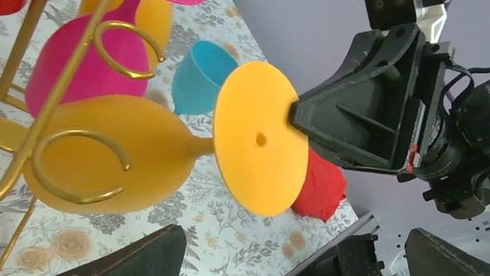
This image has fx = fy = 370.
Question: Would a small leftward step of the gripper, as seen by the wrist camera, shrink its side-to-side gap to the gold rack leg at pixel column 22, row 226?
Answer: yes

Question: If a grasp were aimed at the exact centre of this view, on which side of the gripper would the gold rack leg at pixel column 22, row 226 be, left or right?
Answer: left

